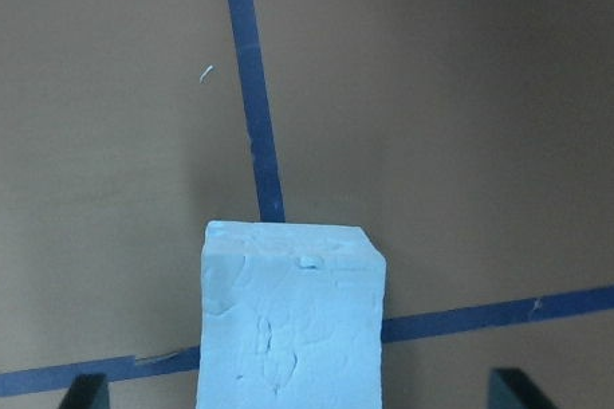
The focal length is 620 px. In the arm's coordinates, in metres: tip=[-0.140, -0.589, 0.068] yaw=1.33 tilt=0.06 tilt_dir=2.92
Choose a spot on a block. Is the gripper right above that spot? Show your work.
Block: pixel (290, 335)
Going straight down, the gripper lands at: (287, 341)
Error right in the image ≈ 0.001 m
Error up in the image ≈ 0.001 m
Image right, in the arm's axes = (cos(yaw), sin(yaw)) = (cos(1.33), sin(1.33)) = (0.238, 0.971)
Image up, in the arm's axes = (-sin(yaw), cos(yaw)) = (-0.971, 0.238)
Move = error right × image right + error up × image up = 0.001 × (0.238, 0.971) + 0.001 × (-0.971, 0.238) = (-0.001, 0.001) m
Goal = tip + move = (-0.140, -0.589) + (-0.001, 0.001) = (-0.141, -0.588) m
Distance to move = √((-0.001)² + 0.001²) = 0.001 m
Lined up (within 0.02 m)? 0.001 < 0.02, so yes
